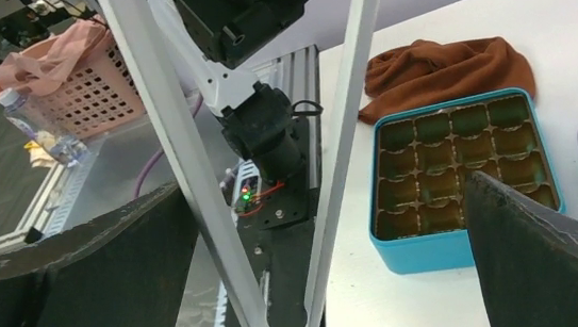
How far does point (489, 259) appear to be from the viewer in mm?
122

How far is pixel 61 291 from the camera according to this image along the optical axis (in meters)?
0.079

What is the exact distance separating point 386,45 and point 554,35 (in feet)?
0.856

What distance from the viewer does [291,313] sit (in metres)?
0.507

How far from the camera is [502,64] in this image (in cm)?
57.4

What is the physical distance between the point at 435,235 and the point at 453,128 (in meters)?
0.157

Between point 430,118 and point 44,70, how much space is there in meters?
0.700

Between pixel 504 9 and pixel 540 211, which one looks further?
pixel 504 9

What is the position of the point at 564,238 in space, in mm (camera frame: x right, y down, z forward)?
(54, 15, 86)

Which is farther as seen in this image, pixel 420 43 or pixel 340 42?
pixel 340 42

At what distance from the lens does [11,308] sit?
2.68 inches

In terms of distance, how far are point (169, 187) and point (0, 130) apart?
13.295ft

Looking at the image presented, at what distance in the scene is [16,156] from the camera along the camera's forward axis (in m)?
3.127

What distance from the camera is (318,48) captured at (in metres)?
0.875

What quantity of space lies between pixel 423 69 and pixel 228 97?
262 mm

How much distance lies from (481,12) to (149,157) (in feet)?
2.048

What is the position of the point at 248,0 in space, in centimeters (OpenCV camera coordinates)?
(-2.4, -9.9, 27.7)

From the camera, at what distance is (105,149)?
944 millimetres

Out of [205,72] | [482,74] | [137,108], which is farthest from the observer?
[137,108]

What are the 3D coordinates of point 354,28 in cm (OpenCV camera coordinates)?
(1.6, -3.3, 10.9)

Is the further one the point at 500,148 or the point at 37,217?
the point at 37,217

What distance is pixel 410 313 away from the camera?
0.447m

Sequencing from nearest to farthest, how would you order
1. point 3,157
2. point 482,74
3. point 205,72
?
point 205,72, point 482,74, point 3,157
